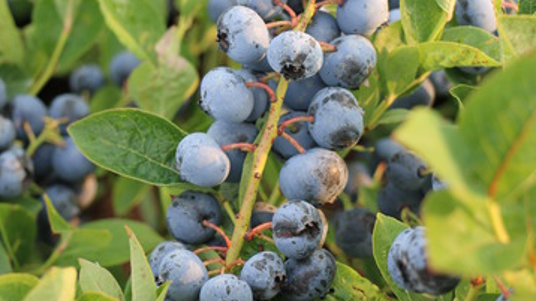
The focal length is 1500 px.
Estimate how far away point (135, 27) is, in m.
0.393
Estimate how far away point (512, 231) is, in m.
0.263
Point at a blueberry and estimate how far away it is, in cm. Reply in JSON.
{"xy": [313, 177], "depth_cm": 32.3}
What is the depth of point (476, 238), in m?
0.257
